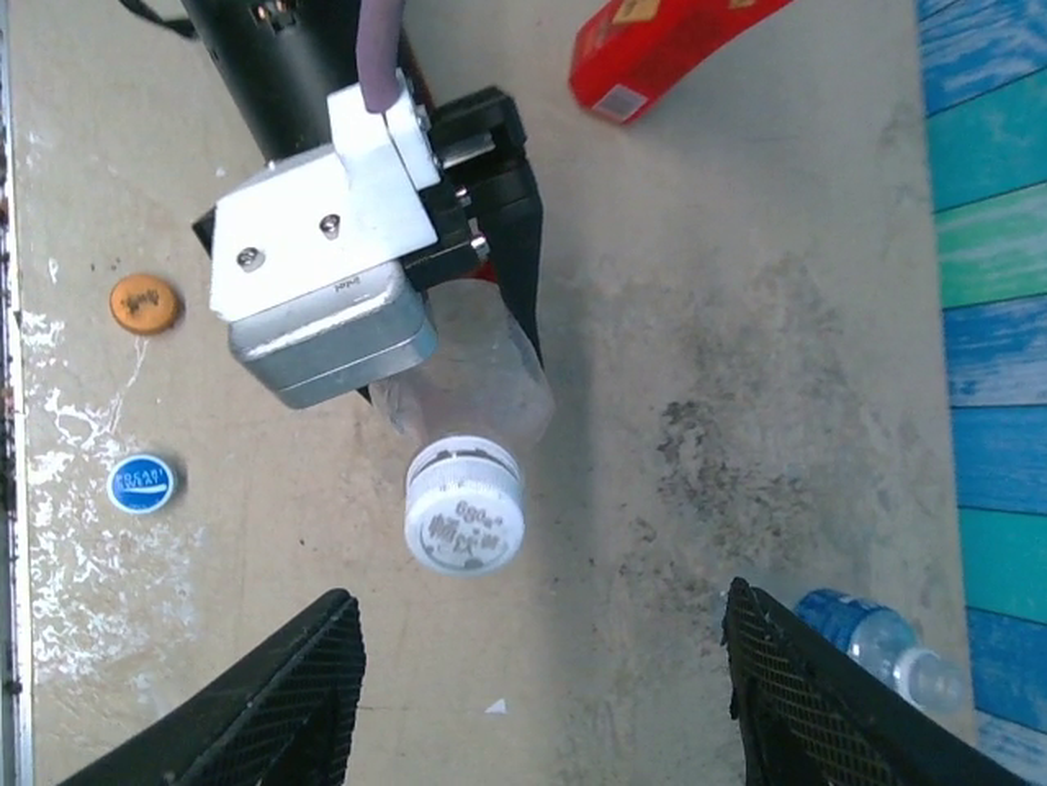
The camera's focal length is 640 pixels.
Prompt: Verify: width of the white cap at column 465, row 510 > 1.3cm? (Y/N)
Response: Y

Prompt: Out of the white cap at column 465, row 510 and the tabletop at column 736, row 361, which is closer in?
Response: the white cap

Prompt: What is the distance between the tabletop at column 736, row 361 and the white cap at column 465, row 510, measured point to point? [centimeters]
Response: 38.2cm

